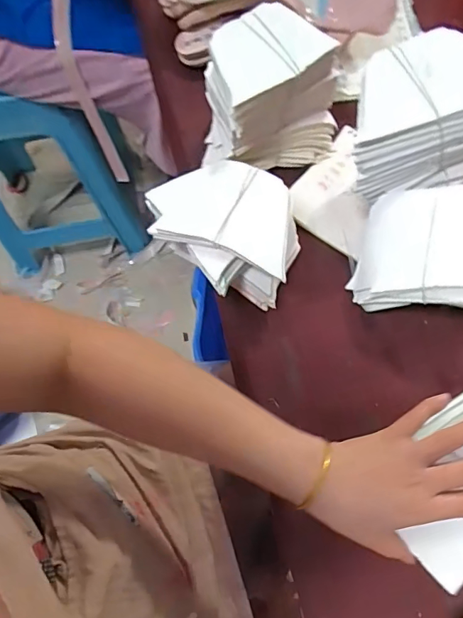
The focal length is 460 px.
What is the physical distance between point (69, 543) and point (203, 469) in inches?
7.59

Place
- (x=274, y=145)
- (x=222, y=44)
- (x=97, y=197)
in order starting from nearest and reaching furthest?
1. (x=222, y=44)
2. (x=274, y=145)
3. (x=97, y=197)

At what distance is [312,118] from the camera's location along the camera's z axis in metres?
0.538

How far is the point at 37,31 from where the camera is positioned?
2.852 ft

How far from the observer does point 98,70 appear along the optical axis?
34.54 inches

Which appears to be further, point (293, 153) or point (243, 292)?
point (293, 153)

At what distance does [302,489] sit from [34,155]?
146.9 cm

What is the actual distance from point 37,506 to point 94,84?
758 mm

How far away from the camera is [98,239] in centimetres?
134.6

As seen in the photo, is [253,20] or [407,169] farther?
[253,20]

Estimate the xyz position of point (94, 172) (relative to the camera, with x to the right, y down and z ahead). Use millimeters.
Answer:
(-289, -281, 1136)

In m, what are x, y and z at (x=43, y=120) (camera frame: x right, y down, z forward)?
(-0.347, -0.343, 1.024)

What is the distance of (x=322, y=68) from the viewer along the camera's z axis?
19.36 inches

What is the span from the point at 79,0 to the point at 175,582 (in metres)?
0.936

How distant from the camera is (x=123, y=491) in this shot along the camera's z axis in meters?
0.467

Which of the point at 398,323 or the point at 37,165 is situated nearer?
the point at 398,323

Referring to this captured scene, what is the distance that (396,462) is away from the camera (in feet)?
1.023

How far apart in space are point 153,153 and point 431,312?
831 millimetres

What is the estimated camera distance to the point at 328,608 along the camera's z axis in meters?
0.348

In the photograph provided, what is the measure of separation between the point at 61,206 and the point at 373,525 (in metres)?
1.355

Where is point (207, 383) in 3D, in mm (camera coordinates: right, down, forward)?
(-15, 57, 334)

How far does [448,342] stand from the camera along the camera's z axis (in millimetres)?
445

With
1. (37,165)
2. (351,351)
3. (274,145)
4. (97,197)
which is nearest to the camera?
(351,351)
